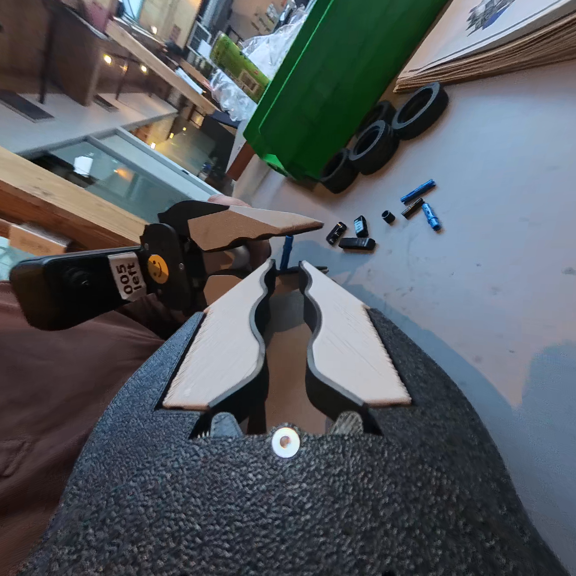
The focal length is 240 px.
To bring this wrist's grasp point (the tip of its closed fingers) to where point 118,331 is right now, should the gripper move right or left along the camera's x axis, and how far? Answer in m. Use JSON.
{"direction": "left", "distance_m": 0.220}

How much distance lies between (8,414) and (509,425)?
0.361 metres

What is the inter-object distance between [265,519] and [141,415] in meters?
0.039

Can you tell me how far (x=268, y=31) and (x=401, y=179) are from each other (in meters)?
6.478

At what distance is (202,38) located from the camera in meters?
4.675

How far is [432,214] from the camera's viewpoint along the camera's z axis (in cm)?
15.8

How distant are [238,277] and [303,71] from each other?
0.242 meters

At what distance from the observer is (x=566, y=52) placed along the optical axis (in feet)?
0.436

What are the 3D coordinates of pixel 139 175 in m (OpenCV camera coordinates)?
(-2.506, -1.903, 4.082)

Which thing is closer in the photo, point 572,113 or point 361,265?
point 572,113

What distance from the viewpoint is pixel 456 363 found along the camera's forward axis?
0.117 meters

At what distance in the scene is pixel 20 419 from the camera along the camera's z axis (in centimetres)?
21.6

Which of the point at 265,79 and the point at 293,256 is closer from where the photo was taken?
the point at 293,256

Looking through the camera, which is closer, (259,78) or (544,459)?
(544,459)

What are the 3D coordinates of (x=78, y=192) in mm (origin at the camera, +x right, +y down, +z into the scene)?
(-662, -302, 765)

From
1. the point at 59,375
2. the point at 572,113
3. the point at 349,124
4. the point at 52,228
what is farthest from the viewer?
the point at 52,228

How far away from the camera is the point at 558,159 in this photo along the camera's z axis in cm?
11.9

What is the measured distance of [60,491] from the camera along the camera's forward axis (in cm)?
19.6

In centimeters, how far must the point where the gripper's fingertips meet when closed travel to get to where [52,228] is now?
88.7

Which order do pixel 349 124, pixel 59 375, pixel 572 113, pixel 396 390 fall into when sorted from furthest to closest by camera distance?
pixel 349 124 → pixel 59 375 → pixel 572 113 → pixel 396 390

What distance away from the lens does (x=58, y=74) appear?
12.376ft

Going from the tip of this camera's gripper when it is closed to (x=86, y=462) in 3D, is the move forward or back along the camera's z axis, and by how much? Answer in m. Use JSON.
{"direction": "back", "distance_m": 0.101}

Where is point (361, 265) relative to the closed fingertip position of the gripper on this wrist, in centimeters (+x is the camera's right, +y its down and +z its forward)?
(6.1, -0.5, 4.6)

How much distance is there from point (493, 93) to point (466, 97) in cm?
2.2

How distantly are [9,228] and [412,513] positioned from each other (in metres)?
1.028

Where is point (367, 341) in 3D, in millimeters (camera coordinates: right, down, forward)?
(27, 18, 82)

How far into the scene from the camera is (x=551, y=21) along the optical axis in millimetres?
129
